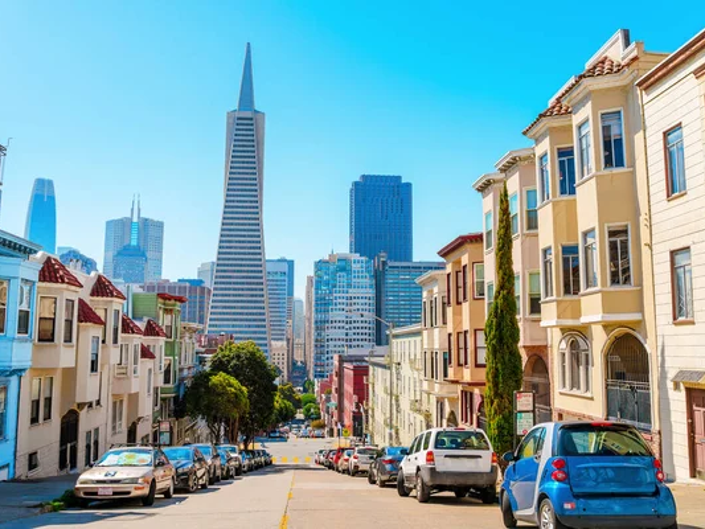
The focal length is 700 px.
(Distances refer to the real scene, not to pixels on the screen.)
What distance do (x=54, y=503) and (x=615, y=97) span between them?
1788cm

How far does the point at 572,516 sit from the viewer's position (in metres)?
8.86

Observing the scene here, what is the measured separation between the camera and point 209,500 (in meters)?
17.0

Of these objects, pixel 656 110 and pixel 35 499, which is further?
pixel 656 110

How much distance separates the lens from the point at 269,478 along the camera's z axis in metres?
30.5

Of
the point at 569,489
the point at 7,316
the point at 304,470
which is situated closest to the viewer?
the point at 569,489

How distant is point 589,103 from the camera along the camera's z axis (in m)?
20.6

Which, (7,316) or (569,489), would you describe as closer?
(569,489)

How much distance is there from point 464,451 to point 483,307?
19105 millimetres

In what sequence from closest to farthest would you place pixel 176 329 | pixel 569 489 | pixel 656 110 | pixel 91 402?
pixel 569 489
pixel 656 110
pixel 91 402
pixel 176 329

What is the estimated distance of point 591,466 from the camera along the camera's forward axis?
9.08m

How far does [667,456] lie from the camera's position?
58.6 feet

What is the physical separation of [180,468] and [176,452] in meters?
1.27

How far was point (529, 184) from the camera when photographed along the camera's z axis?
2760cm

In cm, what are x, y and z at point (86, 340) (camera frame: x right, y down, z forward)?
(-1124, 322, 2941)

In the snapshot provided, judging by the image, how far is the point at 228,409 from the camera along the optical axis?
172 ft

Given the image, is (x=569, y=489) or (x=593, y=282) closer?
(x=569, y=489)

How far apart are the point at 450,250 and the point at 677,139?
67.6ft

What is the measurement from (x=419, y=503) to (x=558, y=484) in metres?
7.20

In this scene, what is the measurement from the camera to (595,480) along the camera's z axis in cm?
898

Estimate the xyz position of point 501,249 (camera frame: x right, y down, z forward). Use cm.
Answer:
(523, -53, 2463)

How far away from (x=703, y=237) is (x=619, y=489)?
950cm

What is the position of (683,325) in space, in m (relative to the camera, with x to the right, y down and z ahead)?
(8.08, 1.50, 17.27)
